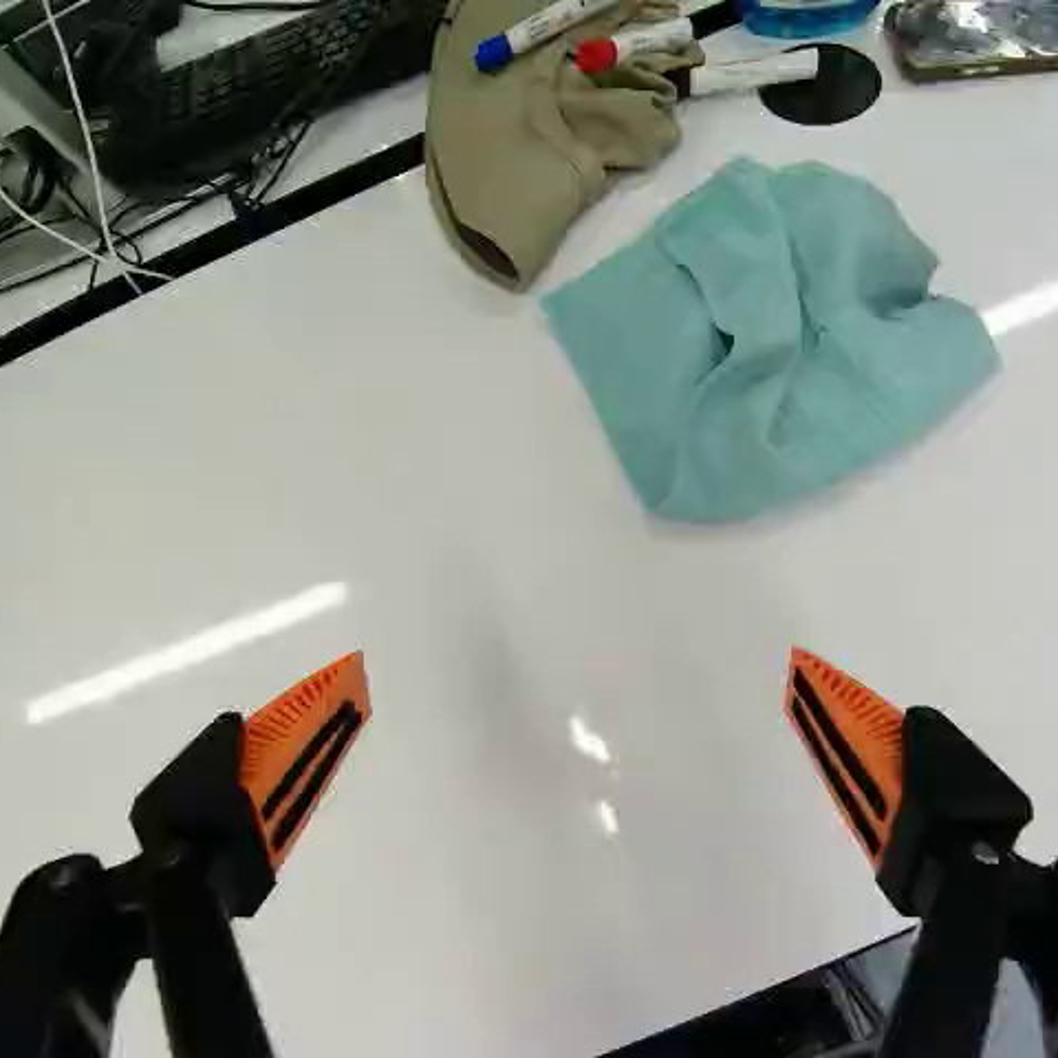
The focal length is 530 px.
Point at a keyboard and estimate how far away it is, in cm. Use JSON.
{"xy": [188, 122], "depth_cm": 43.5}
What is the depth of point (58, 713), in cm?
34.2
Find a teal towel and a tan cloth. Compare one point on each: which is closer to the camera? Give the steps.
Teal towel: at (761, 347), depth: about 29.2 cm
Tan cloth: at (527, 142), depth: about 38.7 cm
Comparison: 29.2 < 38.7
Answer: teal towel
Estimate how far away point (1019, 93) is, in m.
0.368
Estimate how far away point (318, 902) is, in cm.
28.7
